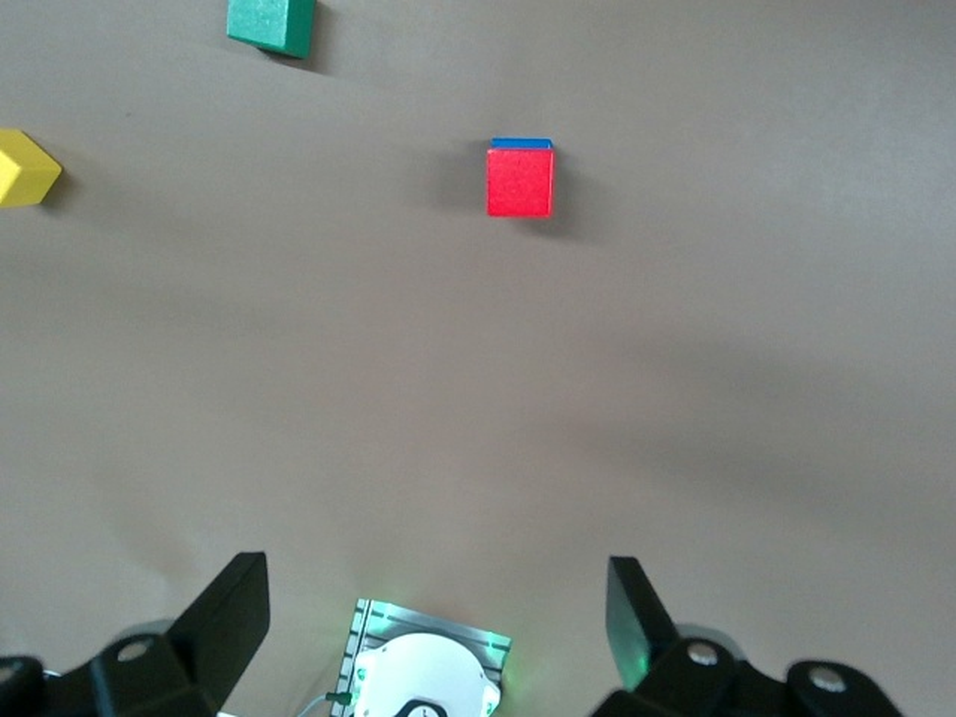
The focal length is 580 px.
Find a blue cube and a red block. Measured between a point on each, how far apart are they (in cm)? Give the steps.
Blue cube: pixel (520, 144), depth ~ 47.3 cm
Red block: pixel (520, 181), depth ~ 44.4 cm
Gap in the image plane ~ 4.0 cm
Depth gap = 47.3 - 44.4 = 2.9 cm
Total distance = sqrt(gap in the image plane**2 + depth gap**2) = sqrt(4.0**2 + 2.9**2) = 4.9 cm
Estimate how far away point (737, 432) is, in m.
0.593
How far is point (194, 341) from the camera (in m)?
0.605
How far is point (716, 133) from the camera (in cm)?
50.1
